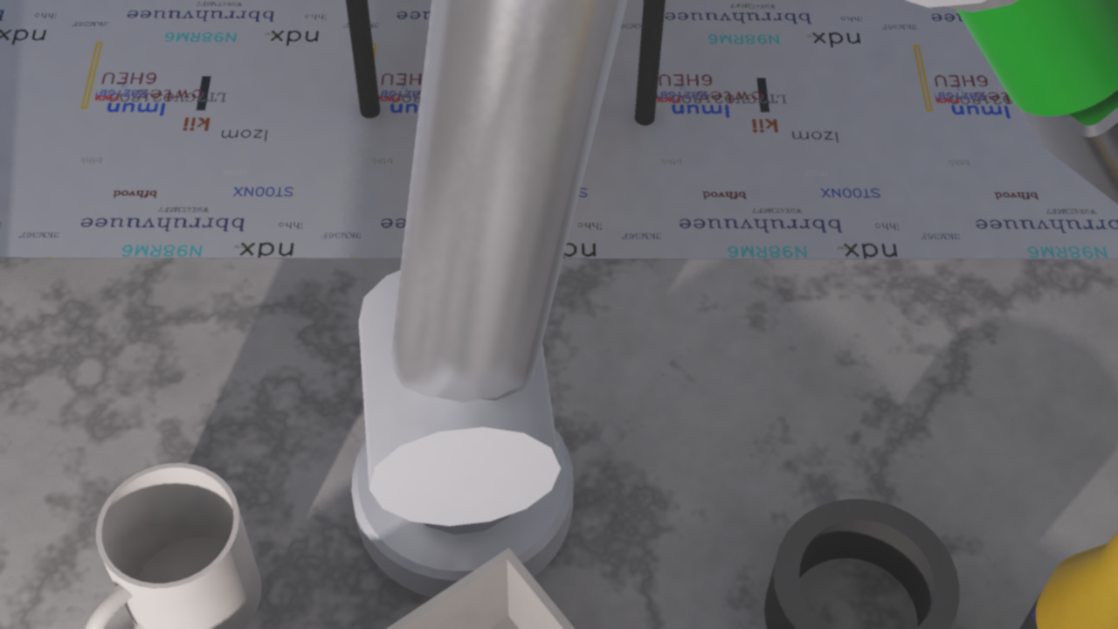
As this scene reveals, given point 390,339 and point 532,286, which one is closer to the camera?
point 532,286

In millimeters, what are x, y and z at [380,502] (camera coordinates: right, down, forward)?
(-95, 101, 829)

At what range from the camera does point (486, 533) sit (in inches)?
35.59

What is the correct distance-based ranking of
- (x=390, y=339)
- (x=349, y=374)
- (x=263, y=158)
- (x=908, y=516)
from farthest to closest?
(x=263, y=158) > (x=349, y=374) > (x=908, y=516) > (x=390, y=339)

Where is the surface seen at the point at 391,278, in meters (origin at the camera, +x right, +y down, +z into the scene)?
(-0.091, -0.020, 0.847)

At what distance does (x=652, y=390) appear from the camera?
3.300ft

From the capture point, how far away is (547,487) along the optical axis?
0.838m

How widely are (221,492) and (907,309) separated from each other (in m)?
0.470

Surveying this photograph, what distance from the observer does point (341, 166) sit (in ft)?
6.859

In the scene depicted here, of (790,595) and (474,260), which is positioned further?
(790,595)

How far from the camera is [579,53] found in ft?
1.989

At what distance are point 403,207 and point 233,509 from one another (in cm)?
122.3

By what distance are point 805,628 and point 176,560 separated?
37.1 cm

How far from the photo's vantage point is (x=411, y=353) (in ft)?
2.553

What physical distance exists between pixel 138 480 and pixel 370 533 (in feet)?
0.444

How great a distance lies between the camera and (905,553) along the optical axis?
904mm

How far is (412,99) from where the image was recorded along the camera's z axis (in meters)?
2.165

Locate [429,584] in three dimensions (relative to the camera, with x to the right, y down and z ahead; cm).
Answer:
(-7.5, 15.7, 90.0)

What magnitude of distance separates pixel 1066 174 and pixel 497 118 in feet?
5.371

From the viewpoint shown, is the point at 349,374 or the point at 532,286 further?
the point at 349,374

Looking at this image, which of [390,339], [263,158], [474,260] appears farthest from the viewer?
[263,158]

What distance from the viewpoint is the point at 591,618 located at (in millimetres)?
911

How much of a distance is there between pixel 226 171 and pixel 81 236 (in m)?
0.207
